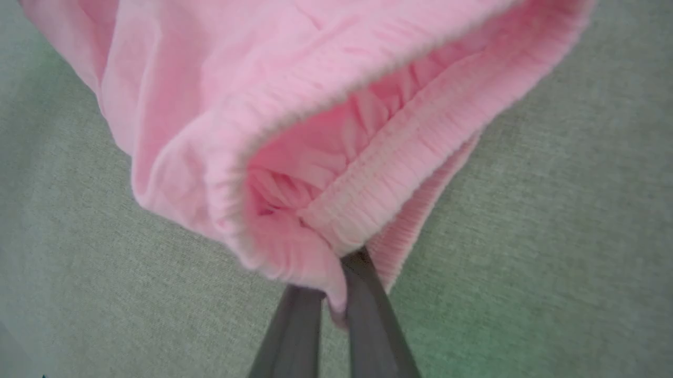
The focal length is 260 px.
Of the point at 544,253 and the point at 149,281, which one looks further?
the point at 149,281

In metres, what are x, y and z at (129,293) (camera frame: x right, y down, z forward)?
(-0.109, 0.055, 0.134)

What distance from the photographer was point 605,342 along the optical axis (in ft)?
0.263

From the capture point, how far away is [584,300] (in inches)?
3.29

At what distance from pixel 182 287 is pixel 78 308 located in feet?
0.276

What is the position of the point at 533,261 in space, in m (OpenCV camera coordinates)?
(0.070, 0.025, 0.089)

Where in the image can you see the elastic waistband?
[399, 157]

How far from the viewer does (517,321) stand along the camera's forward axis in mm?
87

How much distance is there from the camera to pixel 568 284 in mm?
85

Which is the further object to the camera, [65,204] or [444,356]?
[65,204]

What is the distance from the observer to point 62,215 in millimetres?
154

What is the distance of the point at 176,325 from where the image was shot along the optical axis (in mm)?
124

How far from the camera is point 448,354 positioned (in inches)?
3.60

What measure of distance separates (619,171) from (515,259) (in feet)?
0.162

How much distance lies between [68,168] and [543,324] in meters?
0.257

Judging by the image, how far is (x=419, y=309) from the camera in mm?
96

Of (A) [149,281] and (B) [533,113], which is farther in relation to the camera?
(A) [149,281]

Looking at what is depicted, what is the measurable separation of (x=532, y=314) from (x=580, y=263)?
2.4cm
